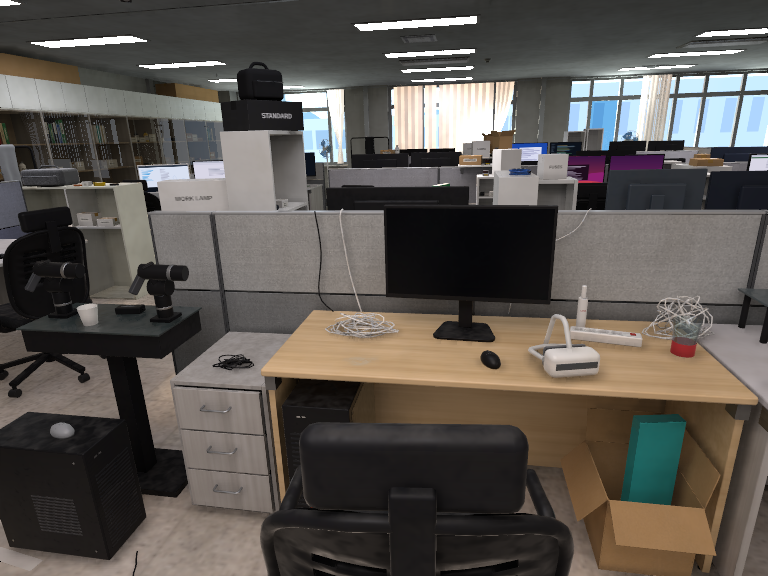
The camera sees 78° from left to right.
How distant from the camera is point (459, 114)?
10.674 meters

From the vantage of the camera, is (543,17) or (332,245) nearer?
(332,245)

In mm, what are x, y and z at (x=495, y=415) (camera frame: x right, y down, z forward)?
(499, 571, 2137)

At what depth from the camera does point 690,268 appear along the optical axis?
6.362 ft

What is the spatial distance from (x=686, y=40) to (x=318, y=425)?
7.889m

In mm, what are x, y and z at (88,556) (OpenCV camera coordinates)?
(-1107, 1006, 1787)

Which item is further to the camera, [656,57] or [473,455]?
[656,57]

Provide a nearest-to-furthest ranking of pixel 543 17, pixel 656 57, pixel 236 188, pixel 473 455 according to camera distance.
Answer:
pixel 473 455, pixel 236 188, pixel 543 17, pixel 656 57

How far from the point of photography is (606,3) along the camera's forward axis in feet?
14.500

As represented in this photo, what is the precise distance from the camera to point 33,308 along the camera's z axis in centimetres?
289.5

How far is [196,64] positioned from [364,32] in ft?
10.359

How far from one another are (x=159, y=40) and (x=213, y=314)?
4626 mm

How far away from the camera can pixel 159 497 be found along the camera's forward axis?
210.6 centimetres

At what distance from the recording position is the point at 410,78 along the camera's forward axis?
9.667 m

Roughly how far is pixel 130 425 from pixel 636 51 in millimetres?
8148

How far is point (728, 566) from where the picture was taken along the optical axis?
1599 mm

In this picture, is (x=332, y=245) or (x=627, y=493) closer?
(x=627, y=493)

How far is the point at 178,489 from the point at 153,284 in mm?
926

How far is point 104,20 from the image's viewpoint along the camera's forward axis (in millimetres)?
4531

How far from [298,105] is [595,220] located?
1546mm

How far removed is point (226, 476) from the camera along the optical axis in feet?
6.405

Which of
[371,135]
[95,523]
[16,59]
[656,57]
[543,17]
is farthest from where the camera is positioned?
[371,135]

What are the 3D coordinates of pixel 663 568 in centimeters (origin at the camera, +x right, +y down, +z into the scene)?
(97.0, 97.3, 165.6)
